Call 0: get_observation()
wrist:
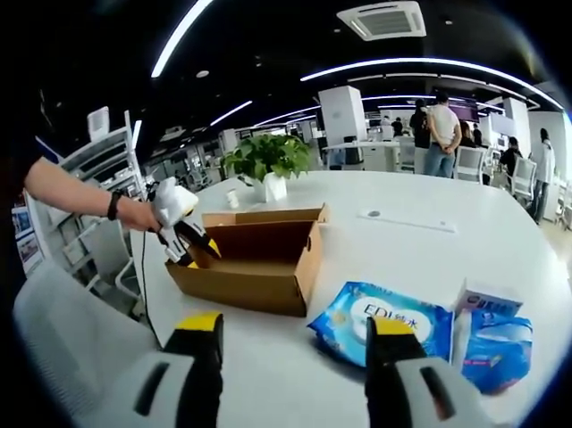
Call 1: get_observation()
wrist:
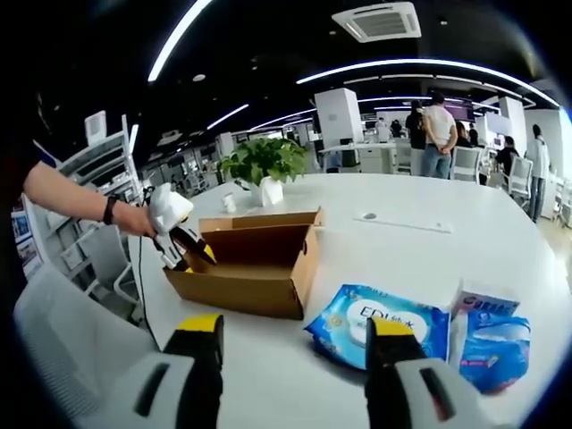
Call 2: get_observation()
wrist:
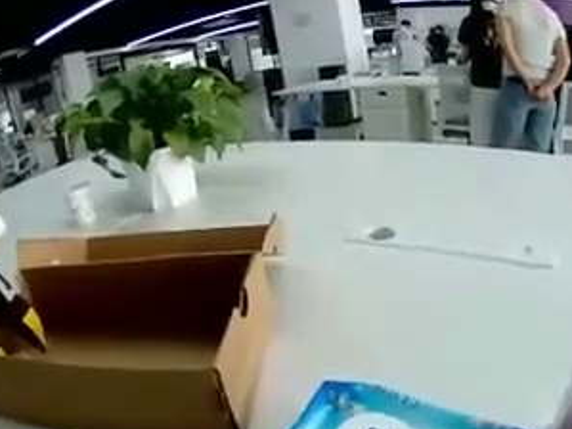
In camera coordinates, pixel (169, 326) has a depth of 401 millimetres.
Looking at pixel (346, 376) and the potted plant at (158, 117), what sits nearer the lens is pixel (346, 376).
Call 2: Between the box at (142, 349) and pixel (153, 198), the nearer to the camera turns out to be the box at (142, 349).
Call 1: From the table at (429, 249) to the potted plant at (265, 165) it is 617 millimetres.
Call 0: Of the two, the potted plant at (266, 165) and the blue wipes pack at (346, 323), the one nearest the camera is the blue wipes pack.
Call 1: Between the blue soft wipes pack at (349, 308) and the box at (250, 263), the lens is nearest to the blue soft wipes pack.
